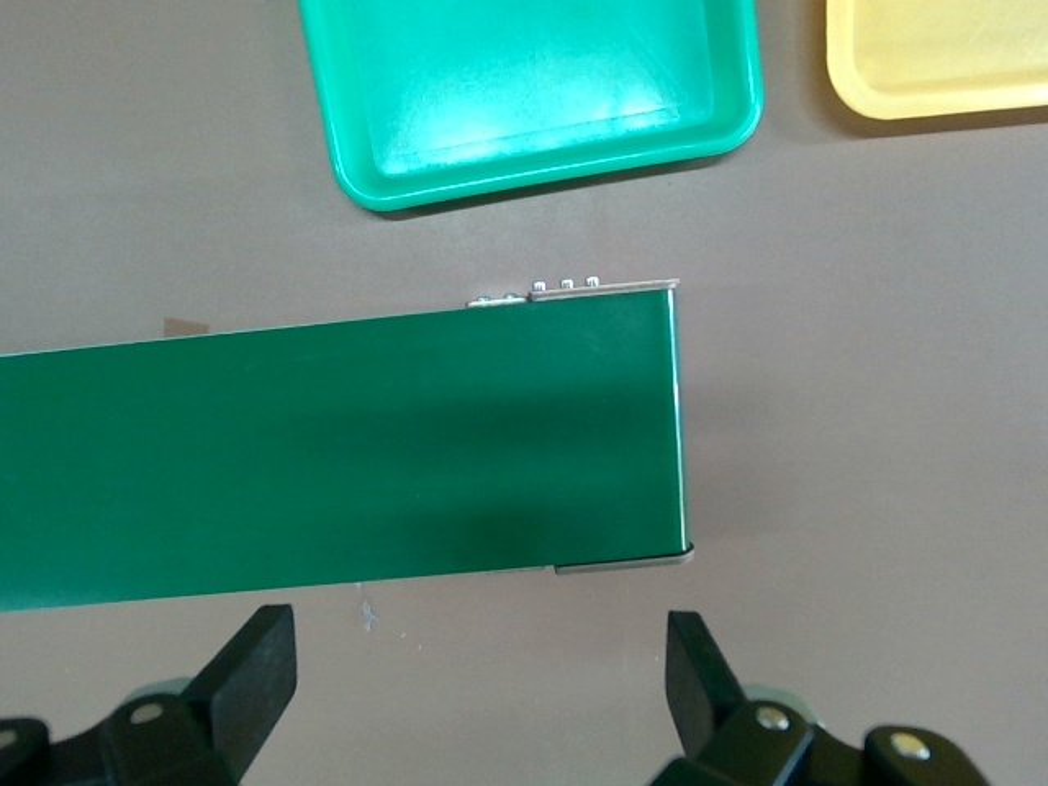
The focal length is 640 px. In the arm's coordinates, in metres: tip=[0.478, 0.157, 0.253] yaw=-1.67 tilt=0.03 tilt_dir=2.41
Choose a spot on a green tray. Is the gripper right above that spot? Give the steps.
Green tray: at (452, 99)
Where the gripper would land: (511, 456)
Offset right in the image ≈ -0.035 m
Offset up in the image ≈ 0.208 m
Image right, in the arm's axes = (cos(yaw), sin(yaw)) = (cos(-1.67), sin(-1.67)) = (-0.099, -0.995)
Image up, in the arm's axes = (-sin(yaw), cos(yaw)) = (0.995, -0.099)
Move = offset right × image right + offset up × image up = -0.035 × (-0.099, -0.995) + 0.208 × (0.995, -0.099) = (0.210, 0.014) m
New position = tip + move = (0.478, 0.157) + (0.210, 0.014) = (0.688, 0.171) m
Distance to move = √(0.210² + 0.014²) = 0.210 m
Lined up (within 0.02 m)? 0.210 ≥ 0.02, so no
